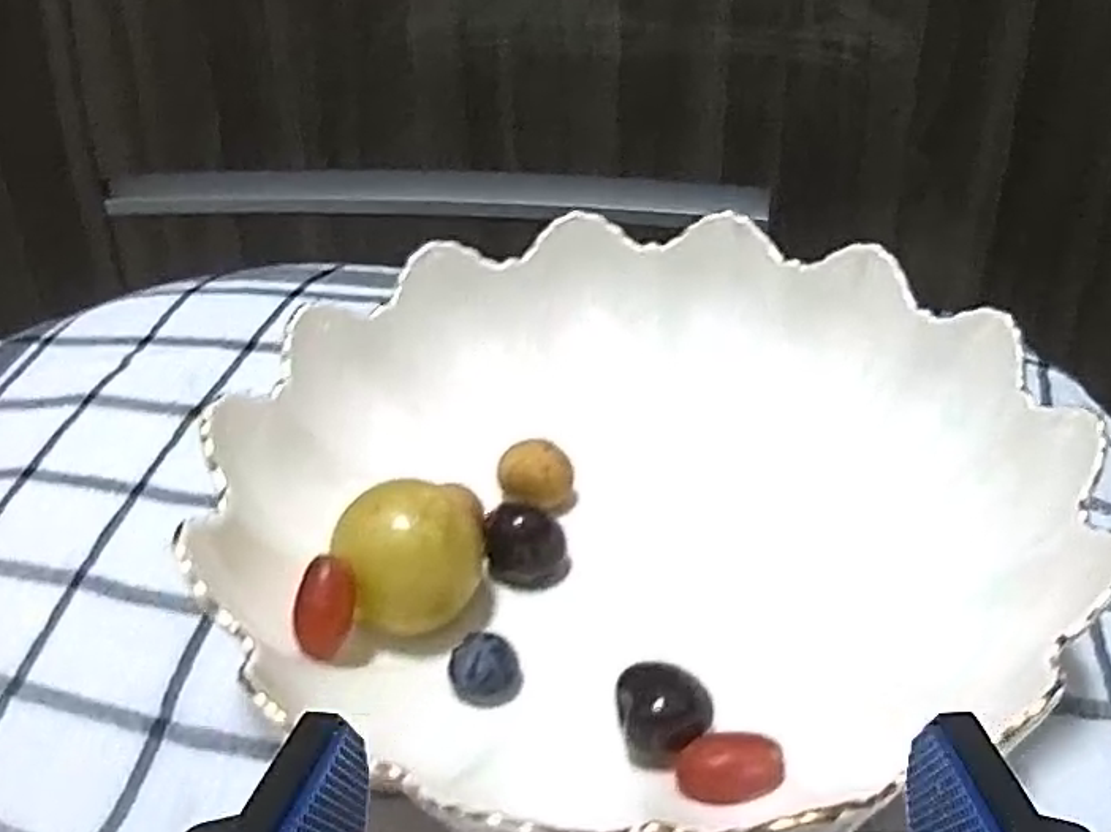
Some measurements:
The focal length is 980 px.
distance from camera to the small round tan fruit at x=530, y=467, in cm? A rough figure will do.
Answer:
34 cm
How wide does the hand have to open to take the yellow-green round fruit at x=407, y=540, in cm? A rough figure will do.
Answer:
4 cm
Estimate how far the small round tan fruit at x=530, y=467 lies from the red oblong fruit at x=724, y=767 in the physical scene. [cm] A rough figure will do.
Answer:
13 cm
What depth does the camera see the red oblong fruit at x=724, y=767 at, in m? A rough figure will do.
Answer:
0.25 m
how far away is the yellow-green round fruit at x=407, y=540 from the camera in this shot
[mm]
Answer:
280 mm
